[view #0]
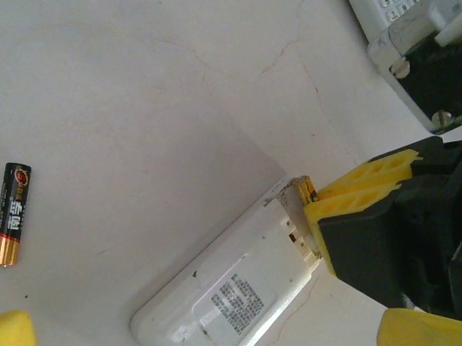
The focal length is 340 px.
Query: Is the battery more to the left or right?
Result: Left
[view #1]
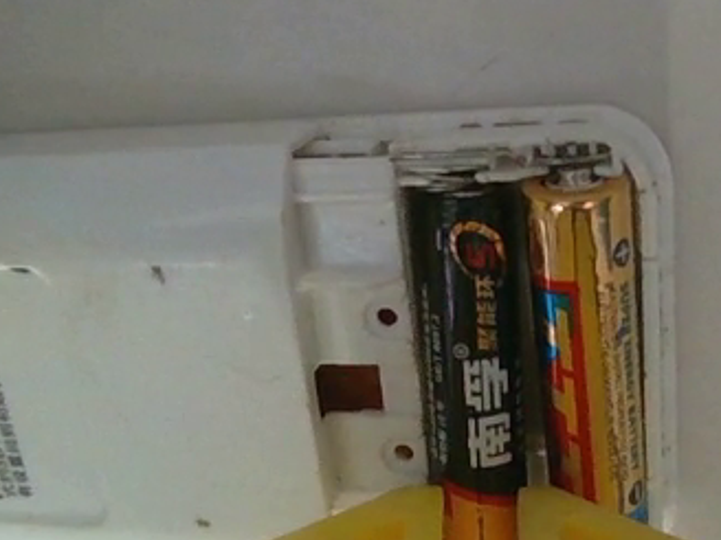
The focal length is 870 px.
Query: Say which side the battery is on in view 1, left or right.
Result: Right
